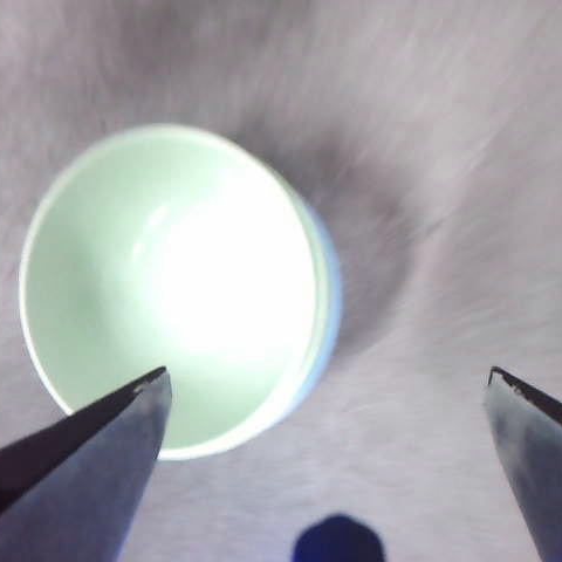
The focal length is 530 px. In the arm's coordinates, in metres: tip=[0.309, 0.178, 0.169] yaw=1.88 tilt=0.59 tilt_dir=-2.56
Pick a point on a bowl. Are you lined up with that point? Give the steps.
Bowl: at (173, 254)
Going straight down, the gripper lands at: (378, 383)
Offset right in the image ~ -0.109 m
Offset up in the image ~ 0.067 m
Image right, in the arm's axes = (cos(yaw), sin(yaw)) = (cos(1.88), sin(1.88)) = (-0.304, 0.953)
Image up, in the arm's axes = (-sin(yaw), cos(yaw)) = (-0.953, -0.304)
Move = offset right * image right + offset up * image up = -0.109 * (-0.304, 0.953) + 0.067 * (-0.953, -0.304) = (-0.031, -0.124) m
Goal = tip + move = (0.309, 0.178) + (-0.031, -0.124) = (0.278, 0.054) m
Length of the move = sqrt((-0.031)**2 + (-0.124)**2) = 0.128 m
Lined up (within 0.02 m)? 0.128 >= 0.02, so no
